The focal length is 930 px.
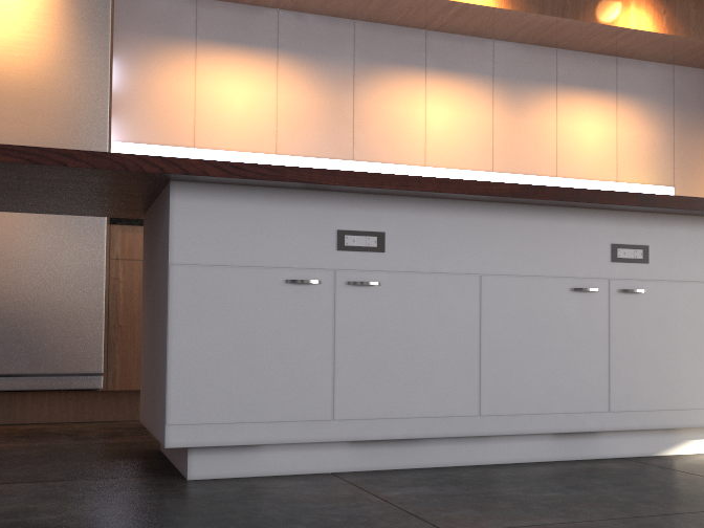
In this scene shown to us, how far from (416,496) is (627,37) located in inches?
175

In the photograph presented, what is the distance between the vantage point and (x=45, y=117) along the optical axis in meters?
4.76

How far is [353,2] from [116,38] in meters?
1.38

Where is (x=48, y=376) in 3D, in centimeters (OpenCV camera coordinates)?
(-148, 56, 470)

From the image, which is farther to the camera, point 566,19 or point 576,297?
point 566,19

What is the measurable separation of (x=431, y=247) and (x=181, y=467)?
1.08 meters

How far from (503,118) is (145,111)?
230 centimetres

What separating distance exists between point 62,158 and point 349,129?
334 centimetres

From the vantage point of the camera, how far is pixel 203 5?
5.66m

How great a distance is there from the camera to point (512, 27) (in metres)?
5.98

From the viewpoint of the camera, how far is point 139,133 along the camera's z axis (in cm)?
549

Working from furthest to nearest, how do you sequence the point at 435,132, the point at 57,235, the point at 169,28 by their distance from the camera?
the point at 435,132, the point at 169,28, the point at 57,235

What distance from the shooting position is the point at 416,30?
6.05 metres

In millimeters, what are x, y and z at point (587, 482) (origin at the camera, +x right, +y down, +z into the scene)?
(720, 670, 2772)

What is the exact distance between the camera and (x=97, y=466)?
126 inches

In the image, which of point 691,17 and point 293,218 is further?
point 691,17

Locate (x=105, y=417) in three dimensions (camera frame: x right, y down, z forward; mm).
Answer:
(-1254, 787, 4853)

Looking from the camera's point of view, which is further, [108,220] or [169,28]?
[169,28]

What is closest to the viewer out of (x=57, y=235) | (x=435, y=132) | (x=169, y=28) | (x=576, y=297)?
(x=576, y=297)

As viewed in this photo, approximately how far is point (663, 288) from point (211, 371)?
5.52 feet

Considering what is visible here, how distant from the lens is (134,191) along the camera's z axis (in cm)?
310

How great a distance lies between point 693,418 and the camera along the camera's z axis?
338cm

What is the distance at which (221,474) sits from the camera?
9.56ft
